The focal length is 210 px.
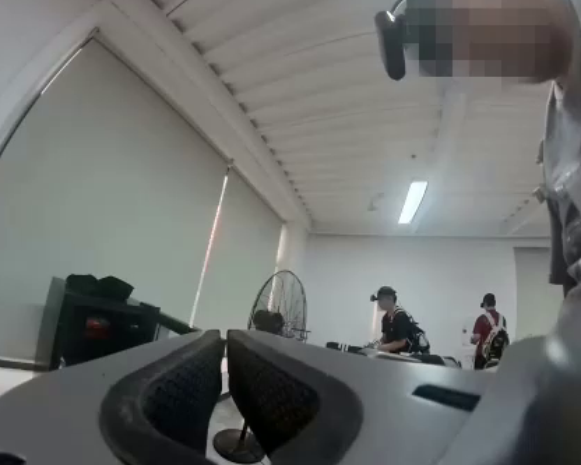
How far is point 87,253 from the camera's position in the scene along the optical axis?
795 mm

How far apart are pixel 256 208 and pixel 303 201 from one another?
109.5 cm

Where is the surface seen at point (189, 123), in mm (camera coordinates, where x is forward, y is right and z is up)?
(1528, -820, 953)

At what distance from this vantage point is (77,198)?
734 mm

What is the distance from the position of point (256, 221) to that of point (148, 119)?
68.99 inches

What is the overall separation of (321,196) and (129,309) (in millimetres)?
3018

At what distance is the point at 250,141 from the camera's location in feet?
6.517

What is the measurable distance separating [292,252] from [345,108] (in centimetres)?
224.4

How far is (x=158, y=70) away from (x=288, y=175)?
201.7cm

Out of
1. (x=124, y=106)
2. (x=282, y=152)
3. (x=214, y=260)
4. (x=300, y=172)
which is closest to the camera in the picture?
(x=124, y=106)

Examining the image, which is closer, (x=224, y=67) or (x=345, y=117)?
(x=224, y=67)

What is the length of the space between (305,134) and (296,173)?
71.5 centimetres

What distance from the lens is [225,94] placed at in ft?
5.153

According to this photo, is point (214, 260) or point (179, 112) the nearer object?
point (179, 112)

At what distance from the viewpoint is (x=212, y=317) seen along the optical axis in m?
1.862

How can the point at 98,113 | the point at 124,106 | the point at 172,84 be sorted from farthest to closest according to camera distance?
the point at 172,84, the point at 124,106, the point at 98,113

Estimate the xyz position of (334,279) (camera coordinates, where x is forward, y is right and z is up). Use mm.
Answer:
(3911, 811, -854)

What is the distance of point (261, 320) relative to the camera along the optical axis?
4.511 feet

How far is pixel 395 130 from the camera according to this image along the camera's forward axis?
1975 mm

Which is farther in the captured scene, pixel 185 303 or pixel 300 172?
pixel 300 172

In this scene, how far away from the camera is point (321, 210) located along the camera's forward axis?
3722mm

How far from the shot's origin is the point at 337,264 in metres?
4.018

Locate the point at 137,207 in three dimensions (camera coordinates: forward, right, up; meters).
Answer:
(1.108, -0.970, 0.165)
